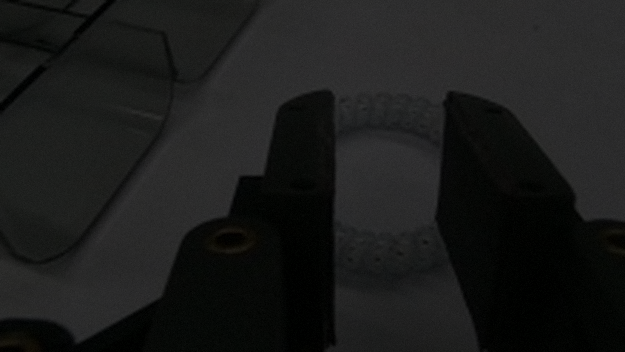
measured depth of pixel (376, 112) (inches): 6
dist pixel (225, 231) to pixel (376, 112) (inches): 4
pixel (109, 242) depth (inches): 6
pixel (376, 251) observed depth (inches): 5
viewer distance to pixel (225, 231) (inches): 3
